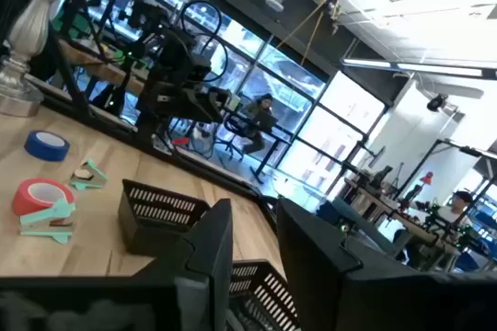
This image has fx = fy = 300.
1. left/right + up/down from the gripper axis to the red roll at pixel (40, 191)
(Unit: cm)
left 24.7 centimetres, then down 10.4 centimetres
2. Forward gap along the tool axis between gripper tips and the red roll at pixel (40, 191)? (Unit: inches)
about 9.2 inches
